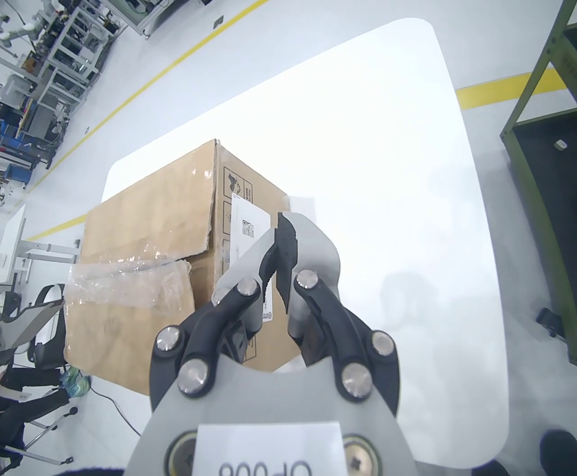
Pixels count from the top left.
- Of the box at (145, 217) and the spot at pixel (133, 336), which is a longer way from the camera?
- Probably the box at (145, 217).
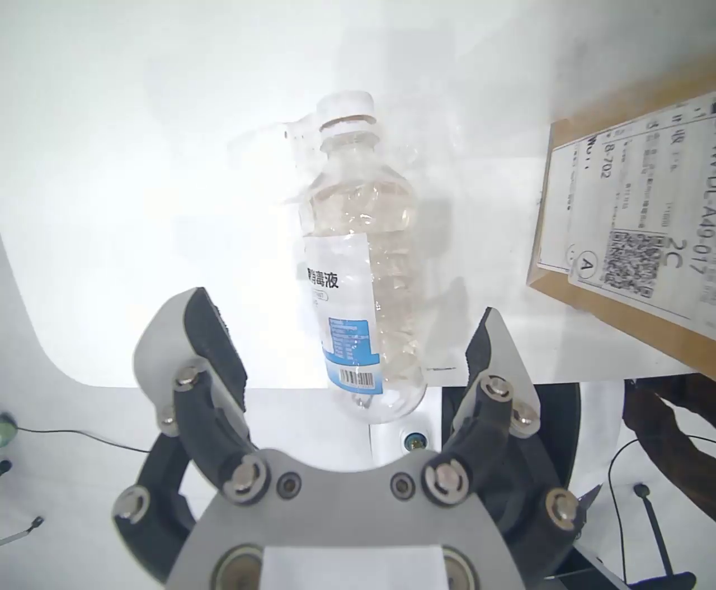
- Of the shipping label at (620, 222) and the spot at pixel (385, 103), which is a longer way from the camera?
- Probably the spot at pixel (385, 103).
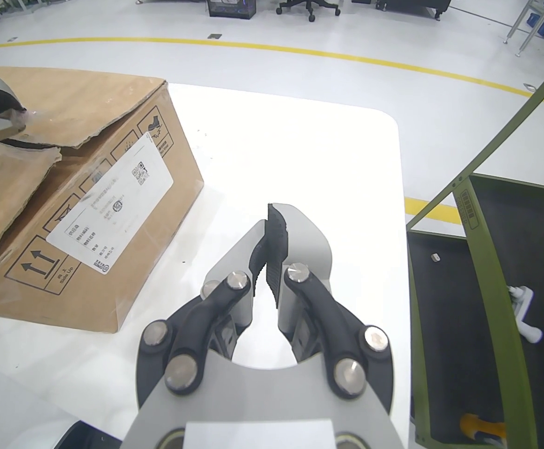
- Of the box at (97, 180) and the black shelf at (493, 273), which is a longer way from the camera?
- Probably the black shelf.
